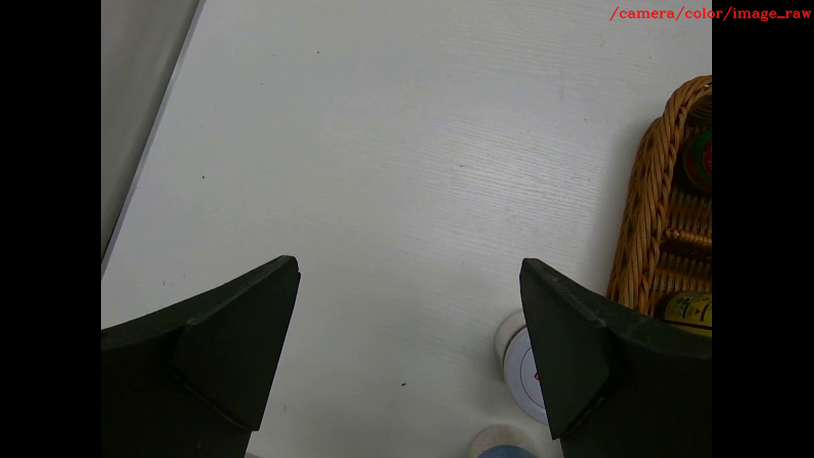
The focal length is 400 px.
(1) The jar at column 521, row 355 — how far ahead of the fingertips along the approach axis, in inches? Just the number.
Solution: 0.4
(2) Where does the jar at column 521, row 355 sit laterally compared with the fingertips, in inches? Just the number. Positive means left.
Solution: -2.6
